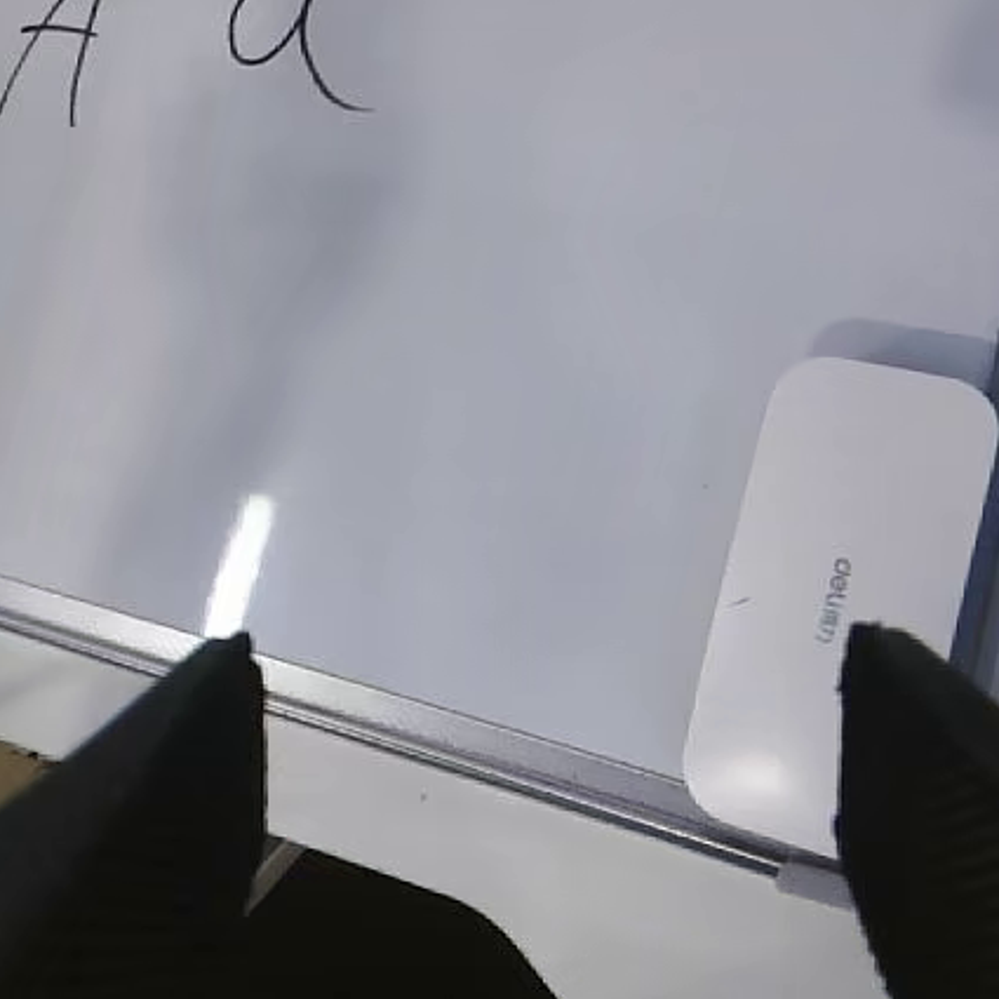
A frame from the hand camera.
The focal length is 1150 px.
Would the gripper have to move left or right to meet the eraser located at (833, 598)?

Right.

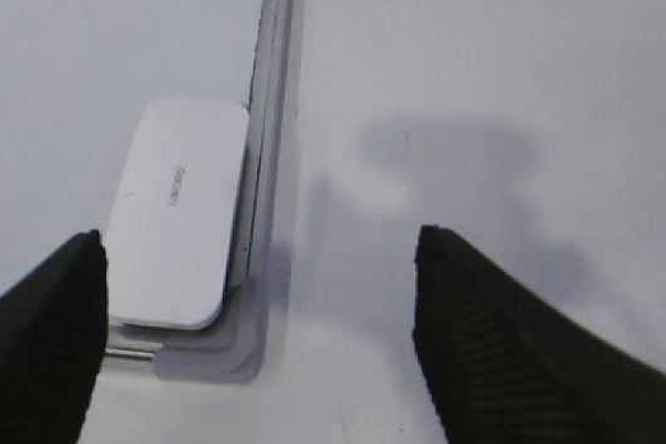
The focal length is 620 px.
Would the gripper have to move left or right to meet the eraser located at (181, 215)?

Left.

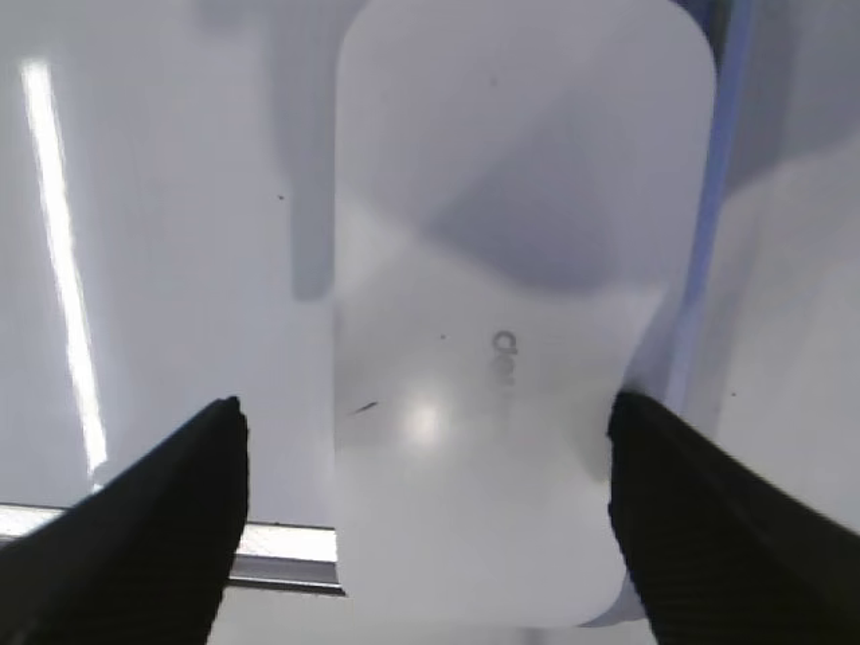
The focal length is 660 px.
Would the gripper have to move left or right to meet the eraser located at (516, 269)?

Right.

